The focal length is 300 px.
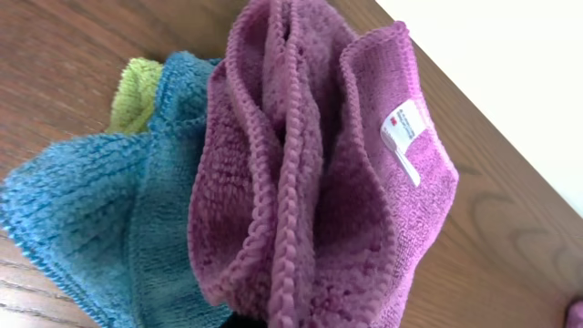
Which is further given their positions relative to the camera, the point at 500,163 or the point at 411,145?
the point at 500,163

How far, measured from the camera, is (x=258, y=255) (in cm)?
6.9

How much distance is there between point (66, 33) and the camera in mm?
148

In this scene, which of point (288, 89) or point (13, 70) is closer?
point (288, 89)

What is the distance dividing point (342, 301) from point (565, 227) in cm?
57.4

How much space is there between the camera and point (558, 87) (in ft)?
0.989

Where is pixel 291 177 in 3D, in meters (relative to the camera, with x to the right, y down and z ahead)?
(0.000, 0.003, 0.073)

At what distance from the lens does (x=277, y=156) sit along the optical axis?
3.15 inches

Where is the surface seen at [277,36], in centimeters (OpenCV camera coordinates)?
(-0.5, -4.1, 9.5)

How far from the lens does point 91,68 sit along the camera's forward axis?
0.153 meters

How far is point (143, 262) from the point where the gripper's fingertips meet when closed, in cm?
5.6

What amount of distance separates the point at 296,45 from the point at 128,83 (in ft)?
0.320

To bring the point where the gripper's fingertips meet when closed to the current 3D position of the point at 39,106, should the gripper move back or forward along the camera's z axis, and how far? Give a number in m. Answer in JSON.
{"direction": "forward", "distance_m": 0.047}

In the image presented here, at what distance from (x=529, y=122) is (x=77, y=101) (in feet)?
1.465

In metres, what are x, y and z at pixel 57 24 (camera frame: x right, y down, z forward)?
(-0.118, -0.070, 0.146)

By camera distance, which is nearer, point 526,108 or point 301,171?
point 301,171

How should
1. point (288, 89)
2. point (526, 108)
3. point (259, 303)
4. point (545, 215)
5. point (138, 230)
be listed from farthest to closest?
1. point (545, 215)
2. point (526, 108)
3. point (138, 230)
4. point (288, 89)
5. point (259, 303)

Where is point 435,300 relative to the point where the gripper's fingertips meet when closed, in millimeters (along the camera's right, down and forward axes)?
(145, 103, 201)

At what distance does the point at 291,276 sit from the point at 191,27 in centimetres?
16.8

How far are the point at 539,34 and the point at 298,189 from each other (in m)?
0.311

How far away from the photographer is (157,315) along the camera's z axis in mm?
111

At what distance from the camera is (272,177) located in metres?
0.076

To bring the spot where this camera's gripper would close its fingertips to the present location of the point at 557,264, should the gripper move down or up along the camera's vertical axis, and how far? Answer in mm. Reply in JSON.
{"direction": "down", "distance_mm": 117}

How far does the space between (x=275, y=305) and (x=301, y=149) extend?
0.037 metres

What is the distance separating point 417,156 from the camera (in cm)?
11.3

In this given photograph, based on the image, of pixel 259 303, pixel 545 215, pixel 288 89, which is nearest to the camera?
pixel 259 303

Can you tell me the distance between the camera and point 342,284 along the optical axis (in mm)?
70
